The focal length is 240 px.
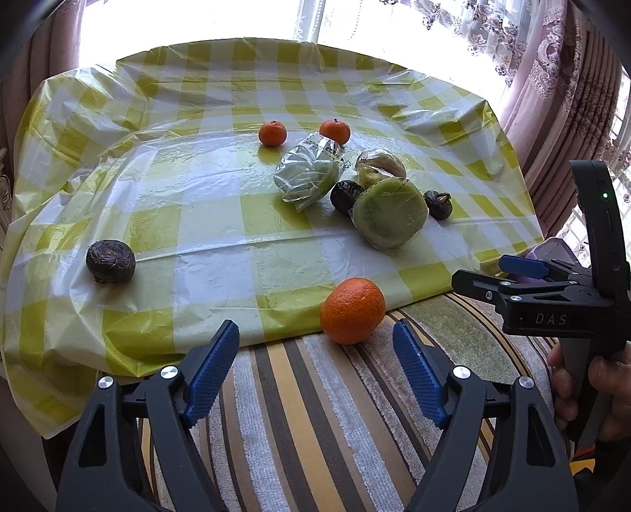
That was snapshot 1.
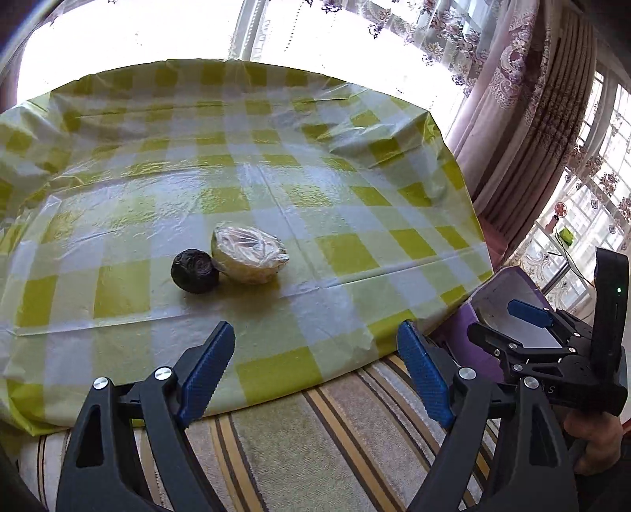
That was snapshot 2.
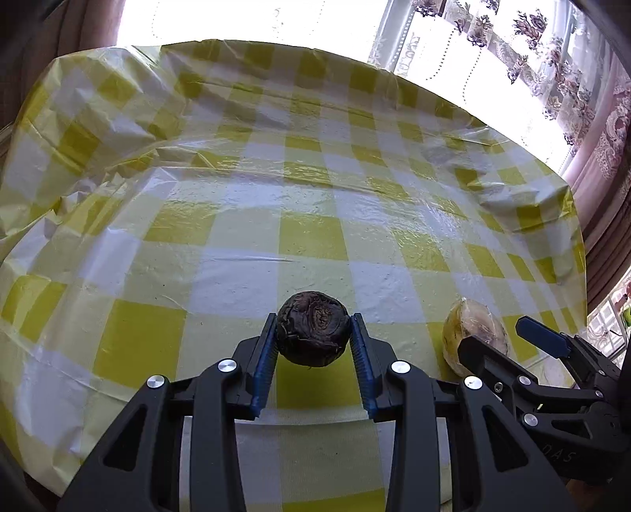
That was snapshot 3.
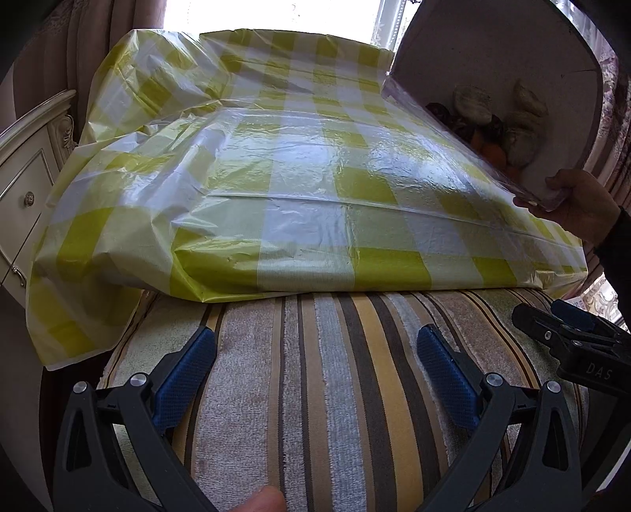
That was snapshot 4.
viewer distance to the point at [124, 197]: 12.3 centimetres
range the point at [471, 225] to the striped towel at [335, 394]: 21.8 centimetres
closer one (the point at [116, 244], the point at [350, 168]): the point at [116, 244]
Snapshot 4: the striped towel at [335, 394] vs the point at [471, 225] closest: the striped towel at [335, 394]
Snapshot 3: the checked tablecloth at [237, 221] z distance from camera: 19.9 centimetres
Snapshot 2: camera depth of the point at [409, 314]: 22.5 centimetres
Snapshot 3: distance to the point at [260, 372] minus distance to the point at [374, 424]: -4.3 centimetres
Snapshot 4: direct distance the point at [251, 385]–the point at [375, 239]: 12.6 centimetres
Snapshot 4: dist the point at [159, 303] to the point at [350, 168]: 20.9 centimetres
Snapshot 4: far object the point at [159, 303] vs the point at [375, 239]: the point at [375, 239]
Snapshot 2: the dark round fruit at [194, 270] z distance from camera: 16.7 centimetres
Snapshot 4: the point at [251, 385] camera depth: 9.5 centimetres
